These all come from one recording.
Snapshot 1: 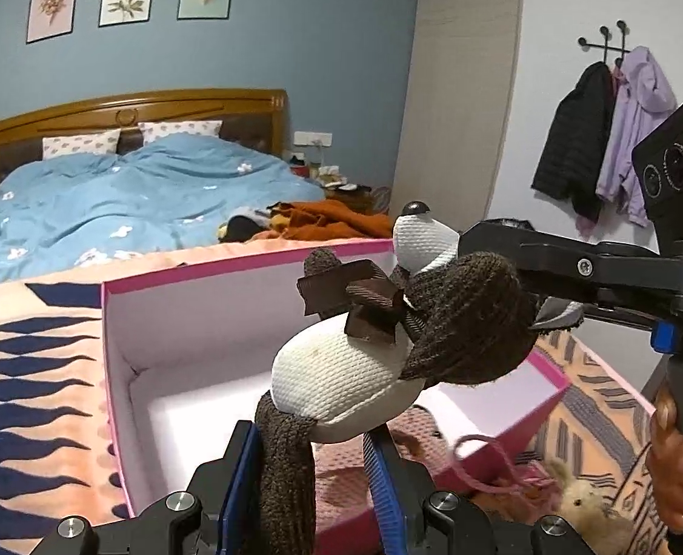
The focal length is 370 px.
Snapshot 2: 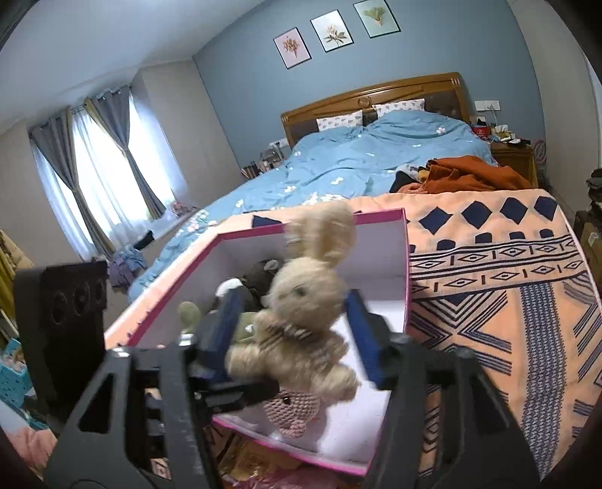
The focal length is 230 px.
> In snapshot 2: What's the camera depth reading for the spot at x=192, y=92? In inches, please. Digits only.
86.4
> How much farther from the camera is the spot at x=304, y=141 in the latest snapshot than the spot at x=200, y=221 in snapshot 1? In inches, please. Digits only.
33.5
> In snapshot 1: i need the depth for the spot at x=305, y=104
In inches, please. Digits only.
80.6
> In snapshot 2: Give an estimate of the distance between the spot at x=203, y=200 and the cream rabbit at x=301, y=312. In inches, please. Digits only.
100.6
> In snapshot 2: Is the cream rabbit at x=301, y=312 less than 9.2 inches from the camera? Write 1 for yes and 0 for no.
1
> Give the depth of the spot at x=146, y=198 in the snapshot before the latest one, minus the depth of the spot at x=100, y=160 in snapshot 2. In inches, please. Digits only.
-22.2
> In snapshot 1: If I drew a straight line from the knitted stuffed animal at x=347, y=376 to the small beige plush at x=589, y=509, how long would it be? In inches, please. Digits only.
10.8
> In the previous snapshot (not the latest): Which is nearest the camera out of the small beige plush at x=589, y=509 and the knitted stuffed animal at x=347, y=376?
knitted stuffed animal
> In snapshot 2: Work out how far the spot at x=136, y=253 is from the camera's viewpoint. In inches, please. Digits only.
71.5
